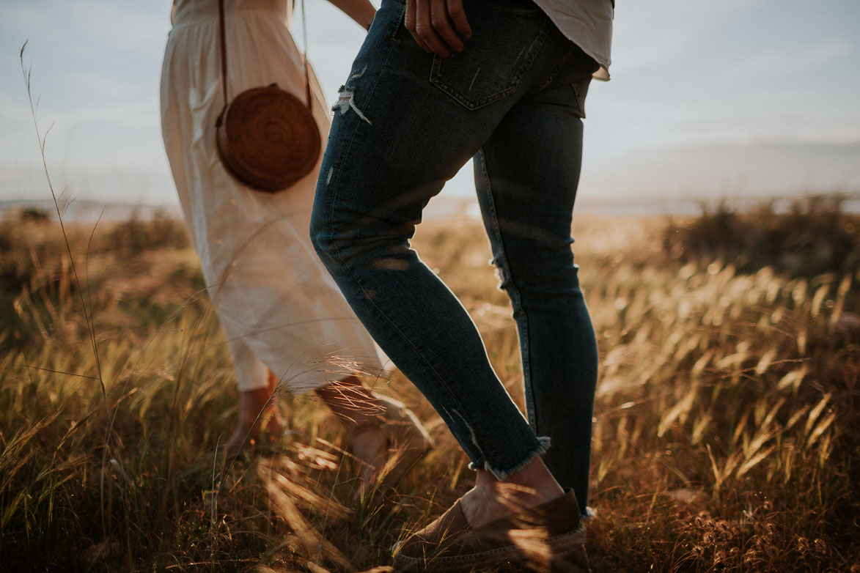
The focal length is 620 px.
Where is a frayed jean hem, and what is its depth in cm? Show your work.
Location: (517, 467)
Edges: (471, 469), (548, 447)
Size in the image = sqrt((548 - 471)^2 + (469 - 447)^2) = 80 px
Real size: about 12.3 cm
Depth = focal length * real size / size in the image = 620 * 12.3 / 80 = 95.3 cm
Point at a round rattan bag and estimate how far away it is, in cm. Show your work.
Location: (267, 138)
Edges: (232, 100), (303, 176)
Size in the image = sqrt((303 - 232)^2 + (176 - 100)^2) = 104 px
Real size: about 22.2 cm
Depth = focal length * real size / size in the image = 620 * 22.2 / 104 = 132.3 cm
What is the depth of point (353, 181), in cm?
87.0
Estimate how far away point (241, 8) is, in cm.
134.3
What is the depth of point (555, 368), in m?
1.083
